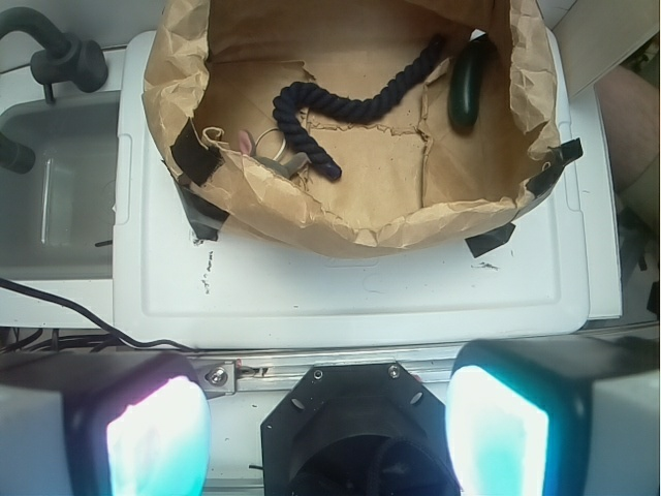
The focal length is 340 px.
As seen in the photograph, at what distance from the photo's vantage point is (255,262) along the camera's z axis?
0.939 ft

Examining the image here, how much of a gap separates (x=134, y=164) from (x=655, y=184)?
0.494 metres

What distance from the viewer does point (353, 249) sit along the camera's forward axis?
16.7 centimetres

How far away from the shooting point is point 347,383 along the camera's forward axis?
24.9 cm

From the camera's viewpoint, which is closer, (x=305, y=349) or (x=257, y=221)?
(x=257, y=221)

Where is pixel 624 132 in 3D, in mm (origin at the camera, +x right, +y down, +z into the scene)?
(305, -118, 303)

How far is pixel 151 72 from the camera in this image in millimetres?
202

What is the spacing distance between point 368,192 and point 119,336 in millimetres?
243

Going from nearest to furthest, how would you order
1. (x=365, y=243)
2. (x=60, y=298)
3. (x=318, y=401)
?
(x=365, y=243)
(x=318, y=401)
(x=60, y=298)

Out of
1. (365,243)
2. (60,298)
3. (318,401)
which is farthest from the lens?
(60,298)

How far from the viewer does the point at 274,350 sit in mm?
281

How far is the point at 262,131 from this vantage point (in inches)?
11.62

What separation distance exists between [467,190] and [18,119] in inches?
18.26

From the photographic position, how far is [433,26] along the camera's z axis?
0.281 meters

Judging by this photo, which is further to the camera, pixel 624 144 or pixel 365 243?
pixel 624 144

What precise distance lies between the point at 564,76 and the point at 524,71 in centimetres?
17.0

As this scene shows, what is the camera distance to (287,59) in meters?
0.301

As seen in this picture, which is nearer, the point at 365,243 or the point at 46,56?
the point at 365,243

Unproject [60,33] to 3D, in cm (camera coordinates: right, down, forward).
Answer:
(-22.4, -19.4, 27.1)

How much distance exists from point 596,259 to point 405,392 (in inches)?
8.23

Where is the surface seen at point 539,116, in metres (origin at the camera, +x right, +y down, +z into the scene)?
(0.129, -0.078, 0.186)

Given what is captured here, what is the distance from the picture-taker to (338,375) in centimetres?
25.6

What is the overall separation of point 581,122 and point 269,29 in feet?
0.966
